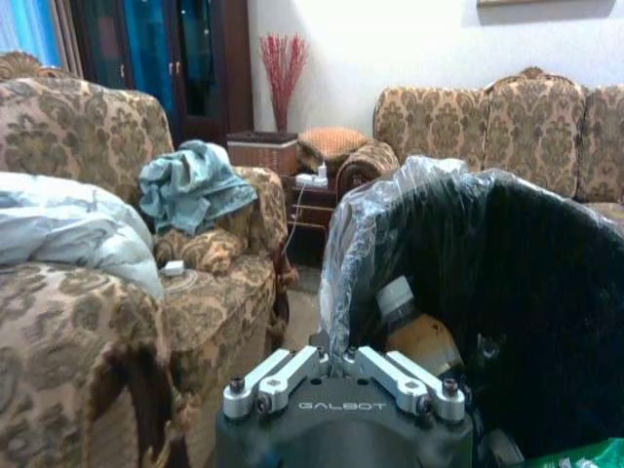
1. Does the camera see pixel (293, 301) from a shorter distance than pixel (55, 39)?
Yes
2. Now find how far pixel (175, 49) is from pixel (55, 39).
approx 1.23m
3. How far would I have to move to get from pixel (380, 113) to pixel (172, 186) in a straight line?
About 1.53m apart.
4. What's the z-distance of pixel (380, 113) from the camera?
About 2.28m from the camera.
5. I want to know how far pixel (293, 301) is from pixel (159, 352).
approx 1.19m
